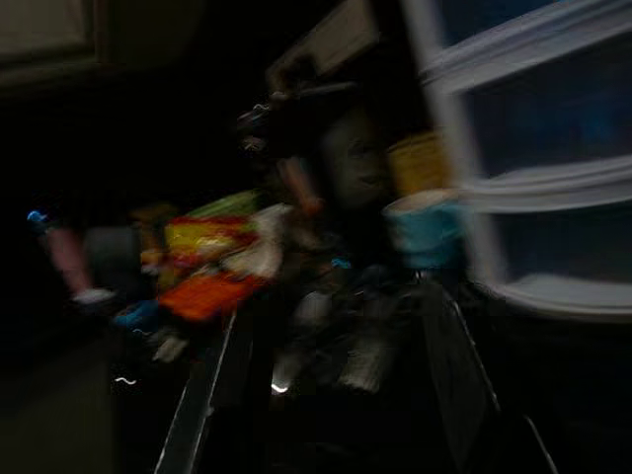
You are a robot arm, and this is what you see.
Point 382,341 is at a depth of 38.3 centimeters.
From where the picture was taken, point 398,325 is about 40.4 centimeters away.
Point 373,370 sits 34.0 centimeters from the camera.
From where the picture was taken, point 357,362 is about 35.9 centimeters away.
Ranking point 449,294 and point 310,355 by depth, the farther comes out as point 310,355.
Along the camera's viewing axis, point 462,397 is 7.6 centimeters out.
